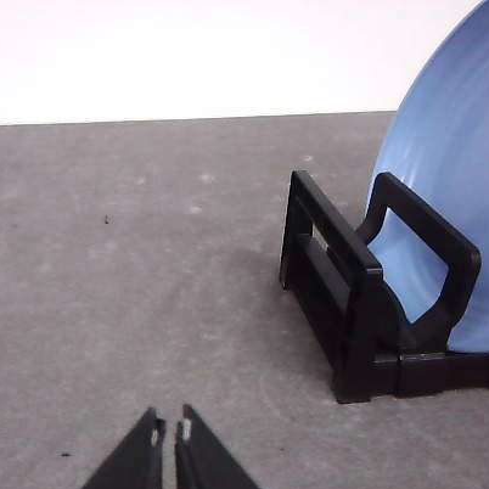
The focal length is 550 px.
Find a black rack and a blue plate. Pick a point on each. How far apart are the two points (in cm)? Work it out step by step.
Black rack: at (381, 353), depth ≈ 28.0 cm
Blue plate: at (462, 142), depth ≈ 33.4 cm
Offset in the image plane ≈ 13.9 cm
Depth offset = 33.4 - 28.0 = 5.4 cm
Total distance = √(offset in the image plane² + depth offset²) = √(13.9² + 5.4²) = 14.9 cm
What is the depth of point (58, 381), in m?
0.302
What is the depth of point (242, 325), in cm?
34.1
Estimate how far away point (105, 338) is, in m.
0.332
